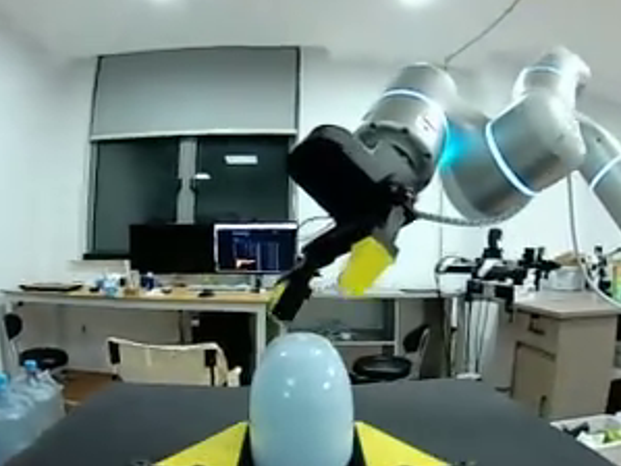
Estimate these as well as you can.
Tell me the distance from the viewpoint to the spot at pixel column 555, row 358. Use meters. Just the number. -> 1.608
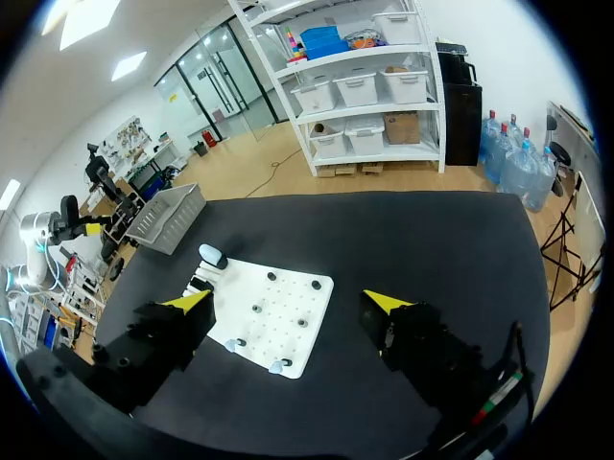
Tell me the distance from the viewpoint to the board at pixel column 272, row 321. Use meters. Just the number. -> 0.275
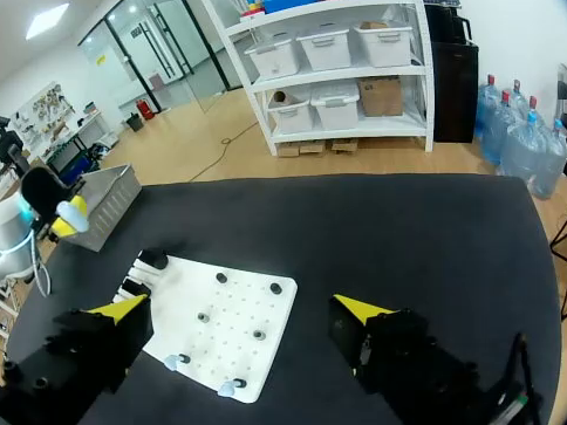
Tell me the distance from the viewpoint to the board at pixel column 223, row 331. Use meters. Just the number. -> 0.268
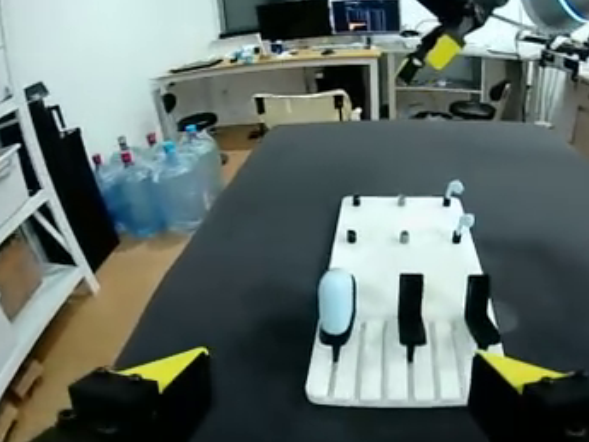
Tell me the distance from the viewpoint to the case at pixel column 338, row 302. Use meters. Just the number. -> 0.262
